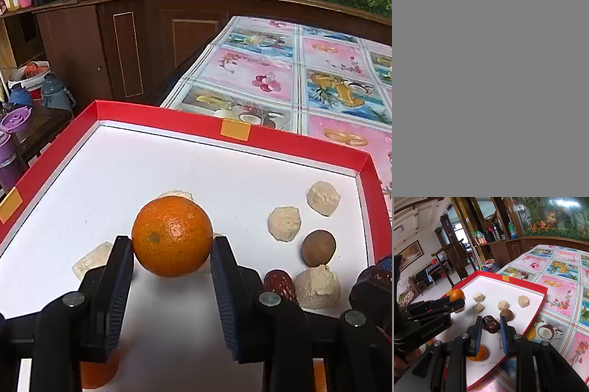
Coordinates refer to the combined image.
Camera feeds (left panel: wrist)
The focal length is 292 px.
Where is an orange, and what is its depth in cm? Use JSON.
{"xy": [172, 236], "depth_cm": 10.5}
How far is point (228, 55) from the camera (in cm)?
40.8
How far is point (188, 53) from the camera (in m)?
1.35
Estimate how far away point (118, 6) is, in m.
1.20
